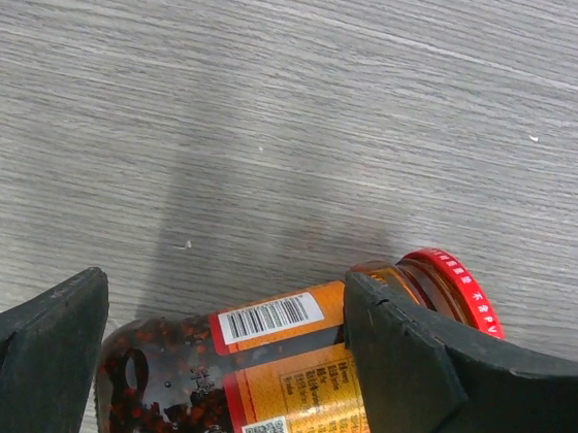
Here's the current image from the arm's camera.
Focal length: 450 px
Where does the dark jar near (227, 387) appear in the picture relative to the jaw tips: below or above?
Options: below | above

below

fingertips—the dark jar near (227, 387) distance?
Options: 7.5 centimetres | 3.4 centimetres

3.4 centimetres

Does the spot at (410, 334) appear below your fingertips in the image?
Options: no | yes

yes

